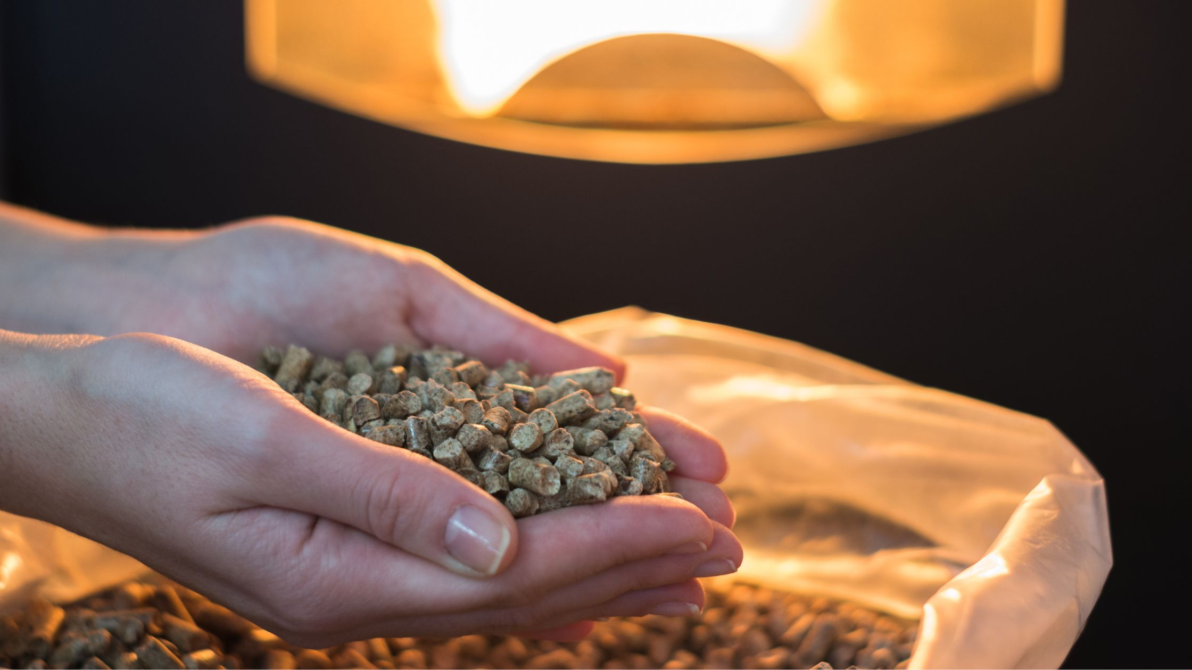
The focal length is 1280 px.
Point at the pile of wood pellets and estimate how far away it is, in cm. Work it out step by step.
Location: (487, 420)
Endpoints: (257, 366), (672, 466)
Span in pixels = sqrt((672 - 257)^2 + (466 - 366)^2) = 427 px
Real span ≈ 10.2 cm
Distance from the camera = focal length * real span / span in pixels = 1280 * 10.2 / 427 = 30.6 cm
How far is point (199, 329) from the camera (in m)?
0.366
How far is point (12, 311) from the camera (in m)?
0.378
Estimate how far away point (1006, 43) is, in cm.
43.4
